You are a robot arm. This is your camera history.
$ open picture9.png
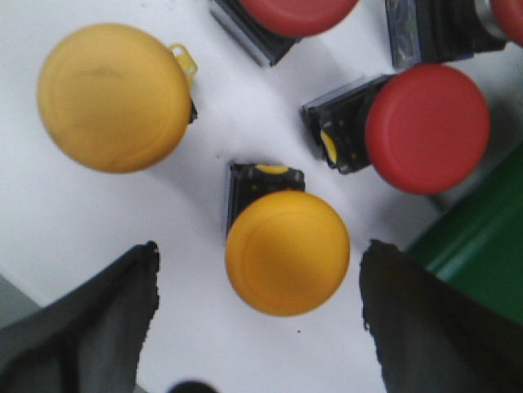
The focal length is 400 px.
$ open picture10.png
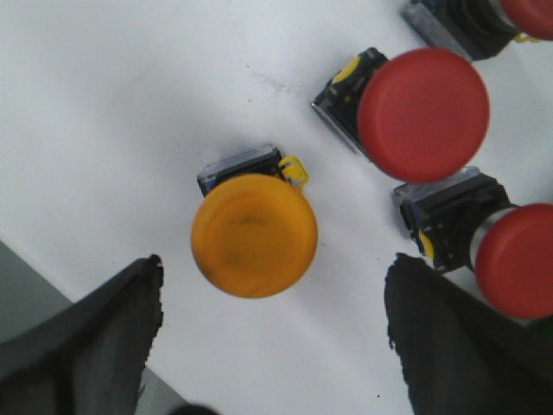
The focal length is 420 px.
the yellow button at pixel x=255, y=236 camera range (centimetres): 12.5
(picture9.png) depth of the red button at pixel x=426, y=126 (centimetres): 11.8
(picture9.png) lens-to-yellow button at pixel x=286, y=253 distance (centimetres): 11.7
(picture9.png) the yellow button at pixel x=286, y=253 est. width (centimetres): 3.8
